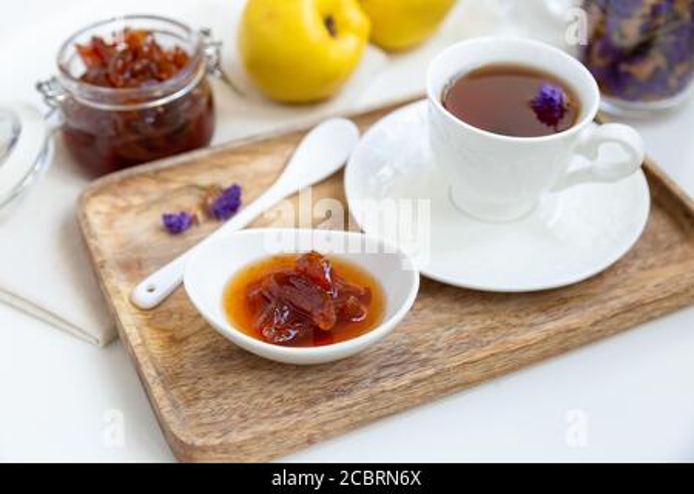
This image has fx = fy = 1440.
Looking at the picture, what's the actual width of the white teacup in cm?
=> About 8.2 centimeters, judging by the image.
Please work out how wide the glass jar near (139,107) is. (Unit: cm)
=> My estimate is 8.2 centimeters.
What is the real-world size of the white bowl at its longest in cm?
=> My estimate is 10.3 centimeters.
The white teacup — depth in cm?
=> Roughly 63.0 centimeters from the viewpoint.
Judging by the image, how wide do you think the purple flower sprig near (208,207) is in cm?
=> It's about 1.6 centimeters across.
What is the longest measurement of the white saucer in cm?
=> Around 13.5 centimeters, longest side.
